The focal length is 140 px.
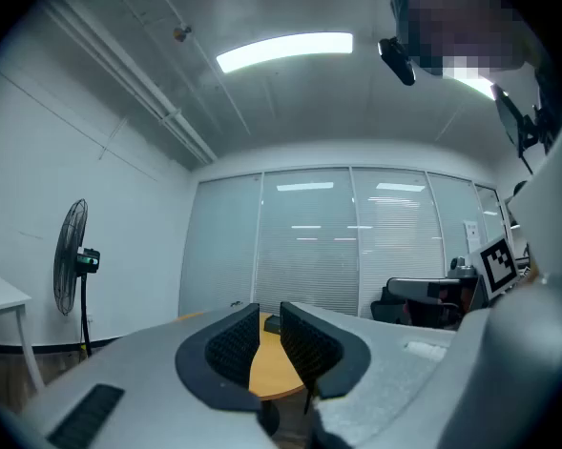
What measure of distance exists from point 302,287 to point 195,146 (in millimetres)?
2453

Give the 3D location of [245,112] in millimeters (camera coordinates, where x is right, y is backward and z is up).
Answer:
(-589, -2124, 1983)

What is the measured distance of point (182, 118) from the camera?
1.36m

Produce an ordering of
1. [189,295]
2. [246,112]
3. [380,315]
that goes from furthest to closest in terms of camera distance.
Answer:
[246,112]
[189,295]
[380,315]

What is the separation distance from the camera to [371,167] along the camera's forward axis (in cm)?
160.7

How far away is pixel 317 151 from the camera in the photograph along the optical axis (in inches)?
72.64

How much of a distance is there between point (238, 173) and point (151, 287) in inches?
78.00

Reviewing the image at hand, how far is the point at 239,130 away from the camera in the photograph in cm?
234.5

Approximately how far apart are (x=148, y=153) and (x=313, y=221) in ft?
7.96

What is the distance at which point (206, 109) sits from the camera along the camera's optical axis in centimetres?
177.7

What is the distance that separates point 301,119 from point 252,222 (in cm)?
189.8

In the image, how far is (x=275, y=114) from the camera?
1988mm

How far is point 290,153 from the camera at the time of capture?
6.321 feet

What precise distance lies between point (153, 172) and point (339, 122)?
2871 millimetres

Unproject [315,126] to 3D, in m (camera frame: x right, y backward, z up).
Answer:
(0.549, -1.998, 1.534)

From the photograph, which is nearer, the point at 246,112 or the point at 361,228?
the point at 361,228

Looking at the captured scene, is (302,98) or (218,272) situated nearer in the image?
(218,272)

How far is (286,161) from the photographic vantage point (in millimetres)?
1892

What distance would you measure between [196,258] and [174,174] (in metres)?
1.41

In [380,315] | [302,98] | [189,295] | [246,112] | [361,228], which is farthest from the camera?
[246,112]

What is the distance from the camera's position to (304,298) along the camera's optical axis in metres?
1.35

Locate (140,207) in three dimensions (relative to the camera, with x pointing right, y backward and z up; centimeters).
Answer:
(-178.3, -137.5, 23.7)
